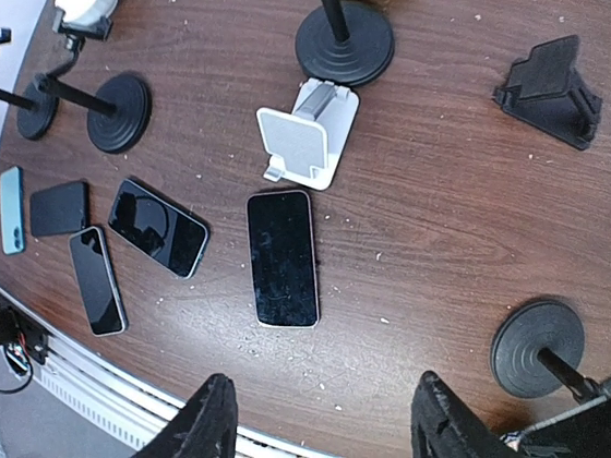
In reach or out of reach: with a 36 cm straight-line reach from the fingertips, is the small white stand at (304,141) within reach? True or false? True
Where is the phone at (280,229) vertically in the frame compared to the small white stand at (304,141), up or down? down
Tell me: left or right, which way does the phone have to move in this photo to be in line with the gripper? right
